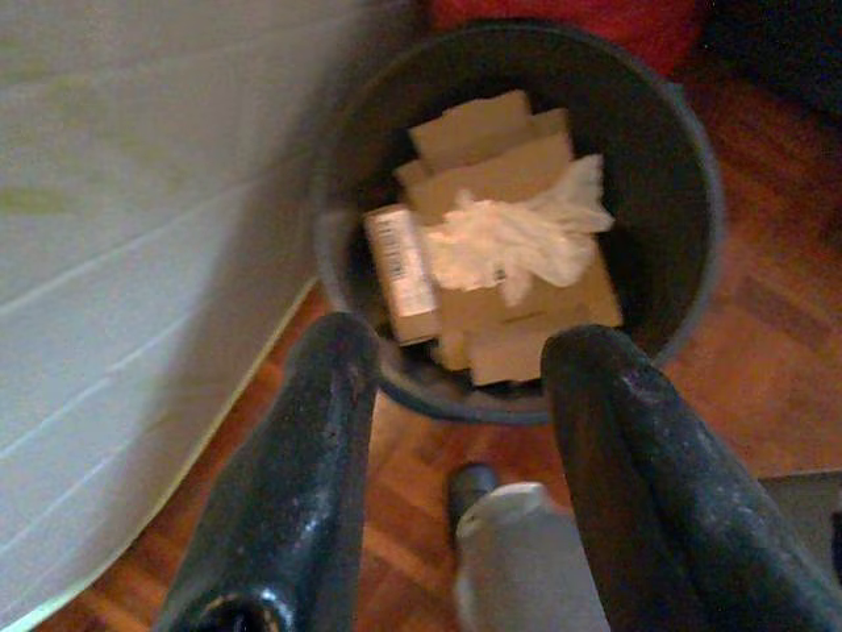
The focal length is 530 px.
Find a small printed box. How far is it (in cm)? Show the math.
Pixel: (400, 271)
Opposite edges: (387, 207), (423, 342)
Span in pixels = √((423 − 387)² + (342 − 207)²) = 140 px
True span ≈ 12.4 cm
Distance = focal length × true span / span in pixels = 530 × 12.4 / 140 = 46.9 cm
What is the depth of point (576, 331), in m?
0.10
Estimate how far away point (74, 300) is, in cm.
27.1
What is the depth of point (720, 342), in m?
0.65
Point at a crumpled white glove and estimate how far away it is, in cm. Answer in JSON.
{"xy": [513, 236], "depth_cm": 47.5}
